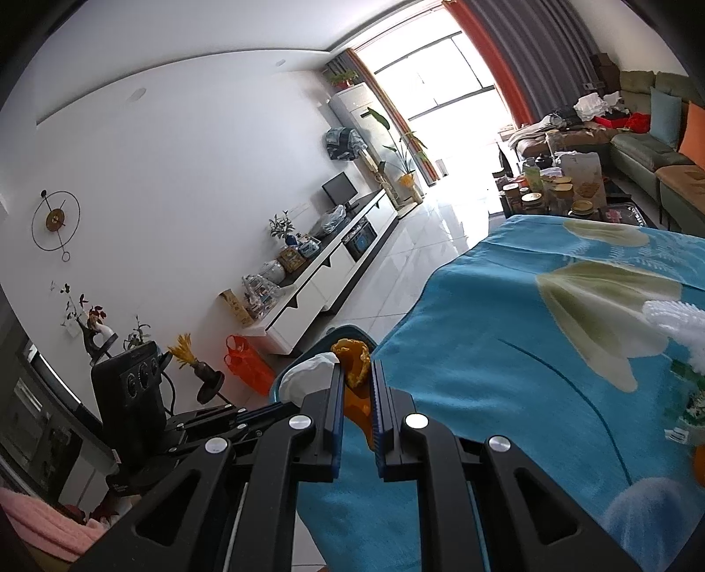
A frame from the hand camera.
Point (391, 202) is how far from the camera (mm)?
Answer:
~2797 millimeters
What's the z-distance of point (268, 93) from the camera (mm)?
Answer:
~2074 millimeters
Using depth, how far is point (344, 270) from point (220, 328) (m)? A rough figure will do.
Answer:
~1.02 meters
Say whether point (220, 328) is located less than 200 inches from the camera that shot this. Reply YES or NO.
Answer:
YES
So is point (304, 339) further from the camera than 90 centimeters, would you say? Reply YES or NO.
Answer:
YES
